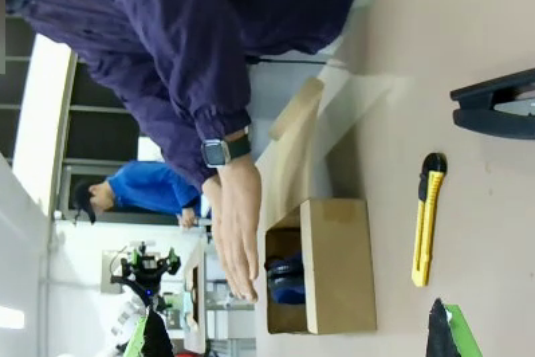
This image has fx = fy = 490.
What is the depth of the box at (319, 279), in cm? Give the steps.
Physical span ≈ 17.7 cm
Endpoints: (318, 199), (321, 333)
Apparent span = √((321 − 318)² + (333 − 199)²) = 134 px
Depth = focal length × physical span ÷ apparent span = 490 × 17.7 ÷ 134 = 64.7 cm
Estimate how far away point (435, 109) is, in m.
0.518
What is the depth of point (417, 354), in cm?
52.6
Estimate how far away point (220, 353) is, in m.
2.588
